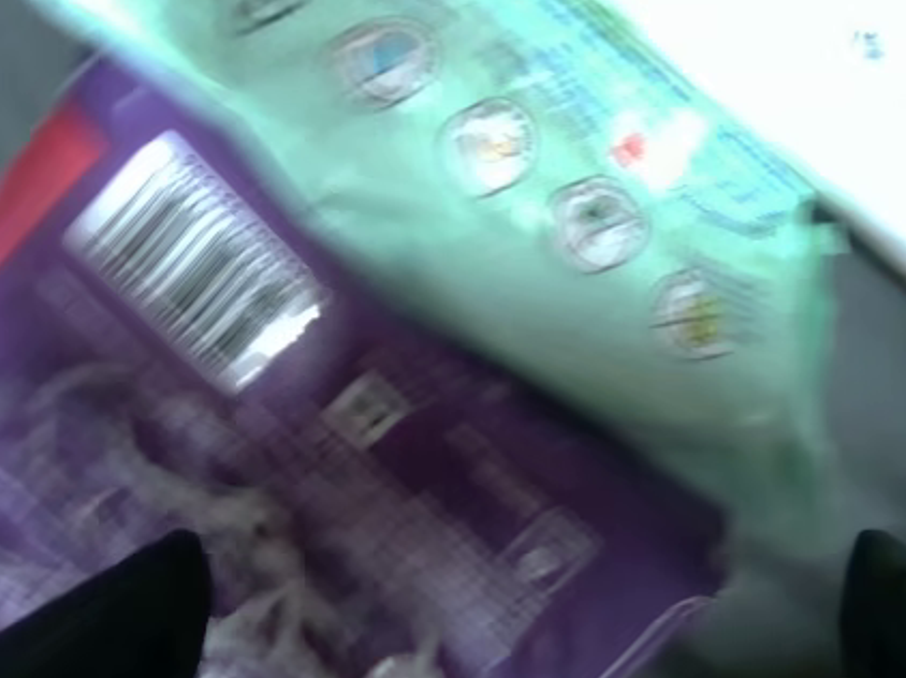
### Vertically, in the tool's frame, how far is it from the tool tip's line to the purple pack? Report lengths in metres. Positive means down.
-0.015

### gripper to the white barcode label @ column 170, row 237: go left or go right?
left

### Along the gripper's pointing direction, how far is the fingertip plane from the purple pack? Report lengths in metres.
0.027

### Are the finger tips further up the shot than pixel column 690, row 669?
yes

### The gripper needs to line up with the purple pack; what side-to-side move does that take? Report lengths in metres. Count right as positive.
-0.061

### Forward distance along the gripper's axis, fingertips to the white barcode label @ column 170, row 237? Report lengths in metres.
0.034

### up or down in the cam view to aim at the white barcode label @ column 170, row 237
up

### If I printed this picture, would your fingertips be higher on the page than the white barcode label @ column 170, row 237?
no

